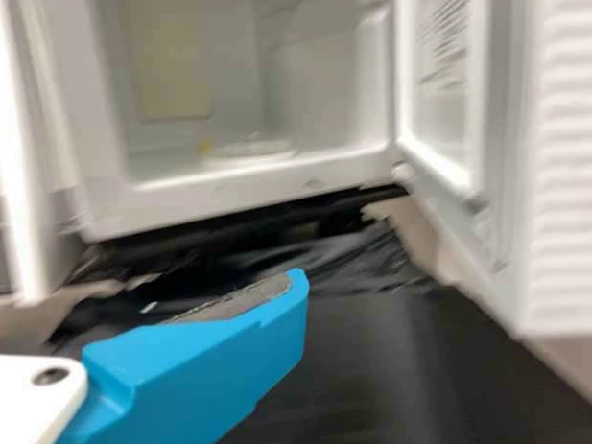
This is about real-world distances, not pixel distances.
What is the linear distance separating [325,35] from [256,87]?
0.495 ft

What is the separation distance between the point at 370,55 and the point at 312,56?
90mm

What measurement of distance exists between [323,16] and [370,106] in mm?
119

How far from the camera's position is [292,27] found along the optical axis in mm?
517

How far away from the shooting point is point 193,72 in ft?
1.84

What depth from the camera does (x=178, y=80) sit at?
0.56m

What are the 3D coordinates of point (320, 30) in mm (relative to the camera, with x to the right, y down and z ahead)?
(28, -212, 479)

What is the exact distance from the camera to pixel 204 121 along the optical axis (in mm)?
583

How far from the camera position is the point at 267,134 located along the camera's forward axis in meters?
0.60

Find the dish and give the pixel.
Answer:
(248, 149)

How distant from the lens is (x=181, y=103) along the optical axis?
22.24 inches

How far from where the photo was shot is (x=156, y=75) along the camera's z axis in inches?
21.41

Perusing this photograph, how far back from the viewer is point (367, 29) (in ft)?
1.41

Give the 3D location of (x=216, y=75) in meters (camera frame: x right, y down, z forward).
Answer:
(-0.105, -0.194, 0.574)
